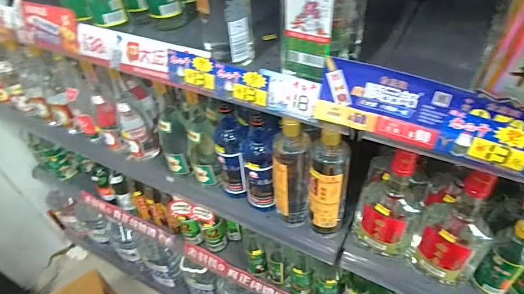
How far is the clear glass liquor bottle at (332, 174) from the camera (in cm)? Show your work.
Endpoints: (333, 130), (323, 234)
Actual size ≈ 18.2 cm
Size in pixels = sqrt((333 - 323)^2 + (234 - 130)^2) = 104 px
Focal length ≈ 350 px
Distance from the camera = focal length * actual size / size in pixels = 350 * 18.2 / 104 = 61.2 cm
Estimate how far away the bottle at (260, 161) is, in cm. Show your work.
Endpoints: (257, 113), (259, 208)
Actual size ≈ 18.1 cm
Size in pixels = sqrt((259 - 257)^2 + (208 - 113)^2) = 95 px
Distance from the camera = focal length * actual size / size in pixels = 350 * 18.1 / 95 = 66.7 cm
